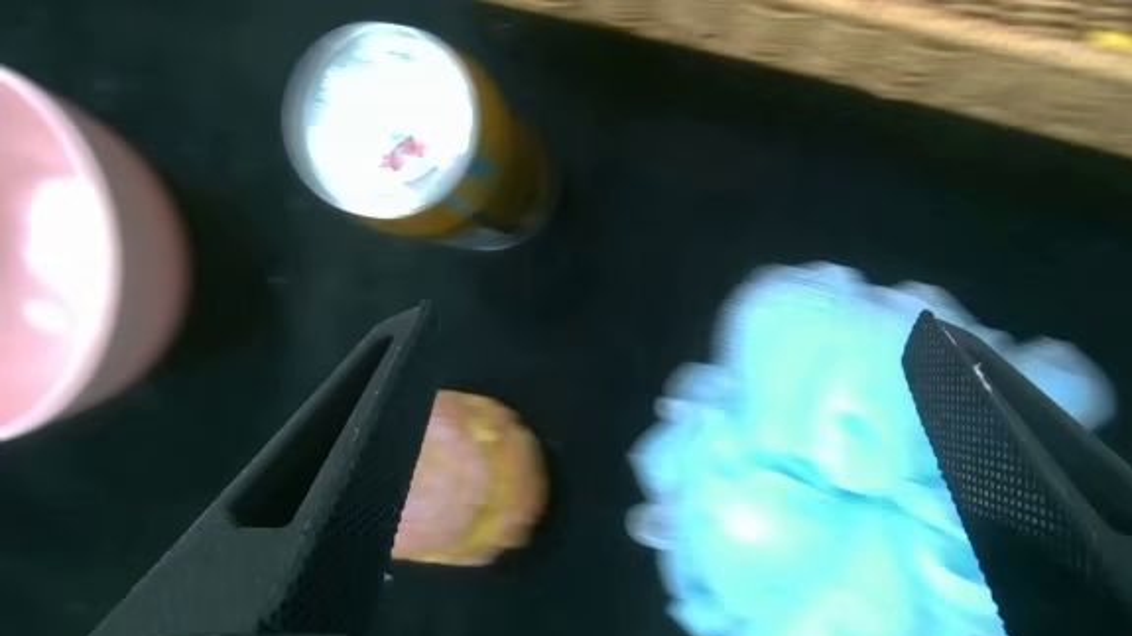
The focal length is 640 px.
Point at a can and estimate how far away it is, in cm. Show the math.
Position in the image: (408, 144)
Edge pixels: (374, 227), (463, 58)
Apparent size = sqrt((463 - 374)**2 + (227 - 58)**2) = 191 px
Actual size ~ 6.0 cm
Distance from the camera = focal length * actual size / apparent size = 640 * 6.0 / 191 = 20.1 cm
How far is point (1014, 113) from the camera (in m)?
0.242
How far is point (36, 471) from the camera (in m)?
0.328
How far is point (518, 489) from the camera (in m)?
0.267
